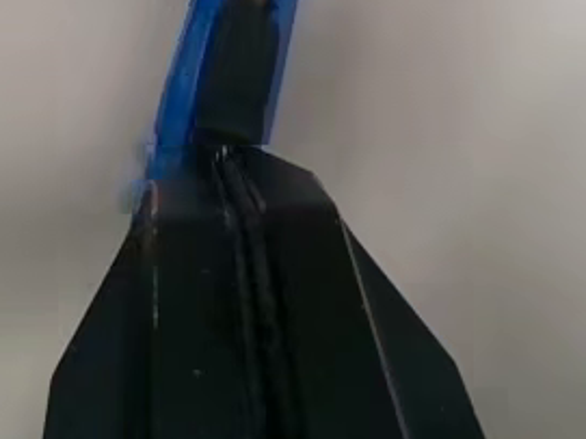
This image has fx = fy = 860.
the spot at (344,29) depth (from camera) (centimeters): 12.6
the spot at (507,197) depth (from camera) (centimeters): 12.8
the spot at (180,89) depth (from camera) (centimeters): 11.2
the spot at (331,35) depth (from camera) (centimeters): 12.5
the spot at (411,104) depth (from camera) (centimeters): 12.6
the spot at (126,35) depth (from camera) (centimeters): 11.4
